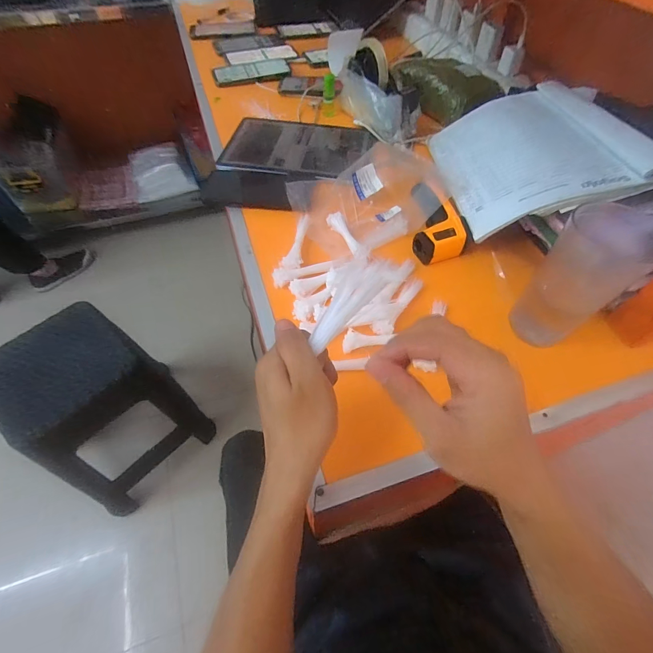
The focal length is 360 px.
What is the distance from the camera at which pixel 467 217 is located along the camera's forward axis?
49.0 cm

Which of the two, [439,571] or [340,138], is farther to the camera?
[340,138]

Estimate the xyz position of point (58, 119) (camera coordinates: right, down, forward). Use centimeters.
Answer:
(-115.5, -89.4, 153.0)

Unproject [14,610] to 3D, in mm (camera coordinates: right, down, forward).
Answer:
(-874, 795, 994)

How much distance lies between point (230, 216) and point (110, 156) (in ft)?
5.118

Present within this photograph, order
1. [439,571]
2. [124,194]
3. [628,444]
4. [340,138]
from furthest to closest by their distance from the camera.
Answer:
[124,194] > [628,444] > [340,138] > [439,571]

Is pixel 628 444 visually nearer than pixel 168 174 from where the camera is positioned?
Yes

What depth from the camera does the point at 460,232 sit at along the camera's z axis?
46.7cm

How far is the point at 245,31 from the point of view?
923 millimetres

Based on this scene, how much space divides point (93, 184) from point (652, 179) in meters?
1.980

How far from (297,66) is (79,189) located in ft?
4.460

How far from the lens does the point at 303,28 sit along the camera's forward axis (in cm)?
91.3

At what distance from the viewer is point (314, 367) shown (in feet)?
0.824

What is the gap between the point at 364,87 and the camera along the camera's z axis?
62.5cm

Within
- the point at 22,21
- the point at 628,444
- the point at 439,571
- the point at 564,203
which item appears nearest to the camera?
the point at 564,203

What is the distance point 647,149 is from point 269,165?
0.507 meters

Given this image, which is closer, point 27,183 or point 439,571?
point 439,571

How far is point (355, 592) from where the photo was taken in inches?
18.95

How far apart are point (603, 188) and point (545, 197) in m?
0.063

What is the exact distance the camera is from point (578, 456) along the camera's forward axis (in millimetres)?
877

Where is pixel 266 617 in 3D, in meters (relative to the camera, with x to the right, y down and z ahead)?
(-0.040, 0.197, 0.240)

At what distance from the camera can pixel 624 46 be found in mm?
533

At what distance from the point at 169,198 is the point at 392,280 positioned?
1.677 metres
